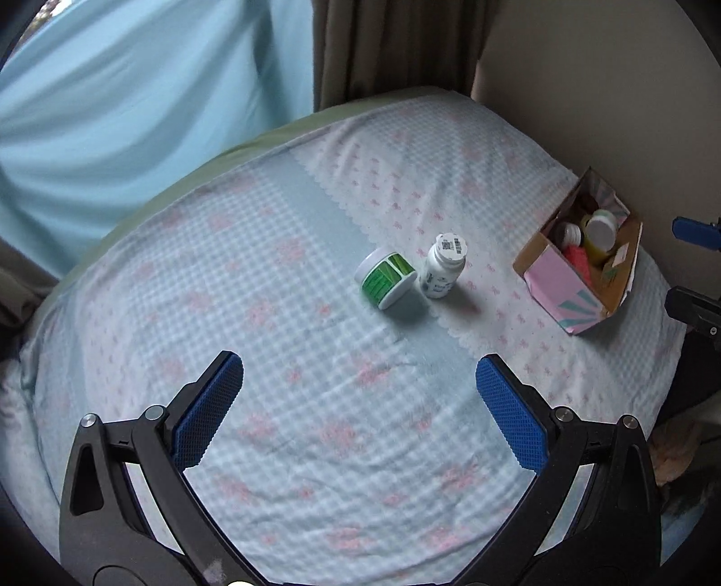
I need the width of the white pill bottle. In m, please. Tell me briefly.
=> 0.047 m
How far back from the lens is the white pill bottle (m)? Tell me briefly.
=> I'd estimate 0.319 m.
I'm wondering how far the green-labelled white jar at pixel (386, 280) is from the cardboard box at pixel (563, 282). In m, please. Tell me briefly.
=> Around 0.261 m, point to point.
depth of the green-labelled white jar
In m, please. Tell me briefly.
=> It's roughly 0.338 m from the lens.
